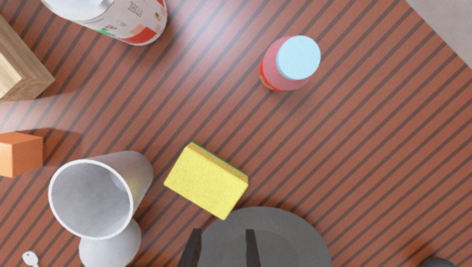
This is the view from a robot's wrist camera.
I need to move sideways to line up with the key, and the move is 12.2 in left.
To center the bottle on the tool axis, the gripper moves 1.8 in right and 4.4 in up.
Relative to where the jaws point in the wrist view, the spot at pixel (369, 94) is 3.4 in up.
The lateral shift required before the jaws line up with the cube seen at (19, 153) is 10.5 in left.
For the fingers to point right at the ball seen at (112, 248), the wrist-cam view says move down.
Moving straight along its axis, the tool tip reaches the level of the cup after 5.5 in.
The lateral shift required before the jaws line up with the cup is 6.7 in left.
The forward offset of the sponge seen at (207, 180) from the gripper's fingertips along the gripper's axis is 5.1 in.
